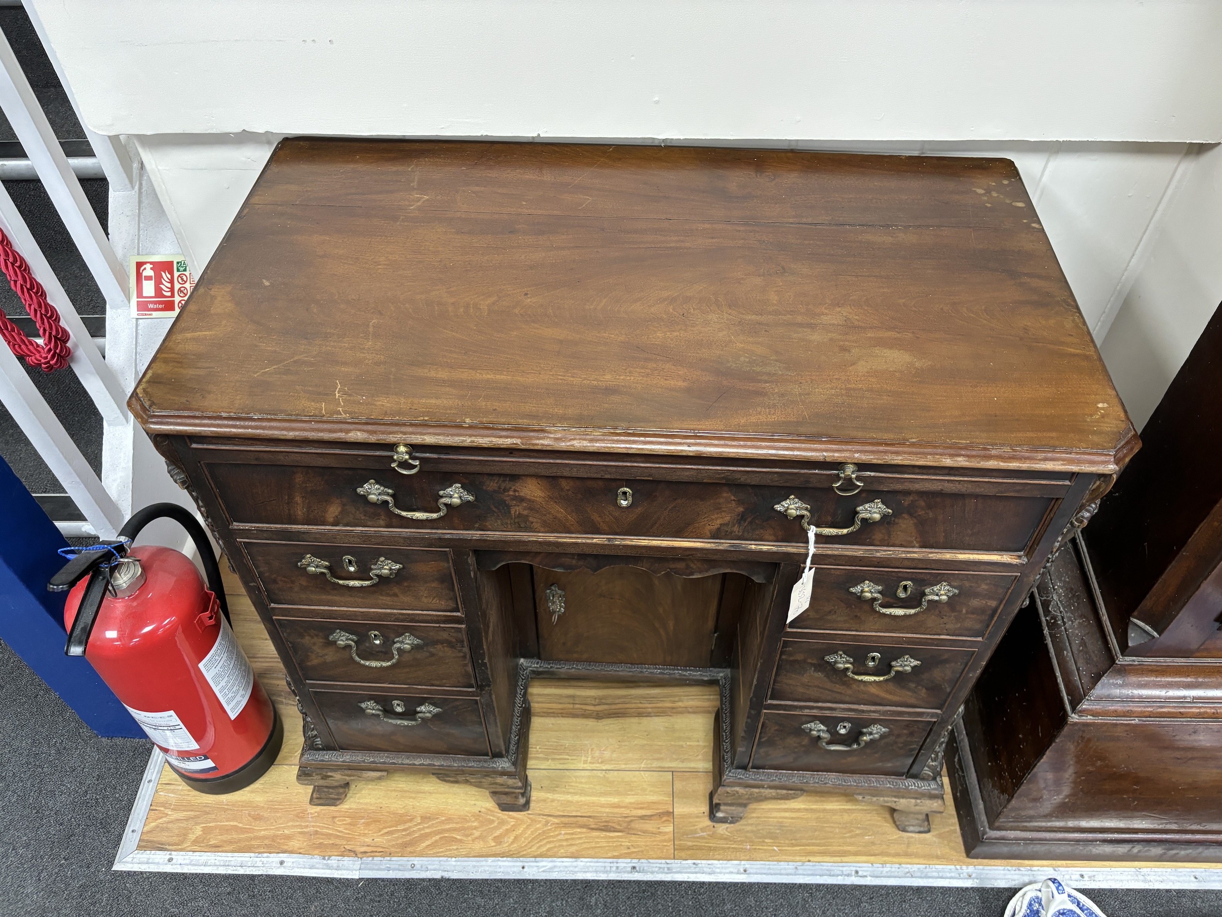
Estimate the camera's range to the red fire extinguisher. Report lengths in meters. The depth is 1.37 meters.
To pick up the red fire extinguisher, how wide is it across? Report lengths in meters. Around 0.16 meters across.
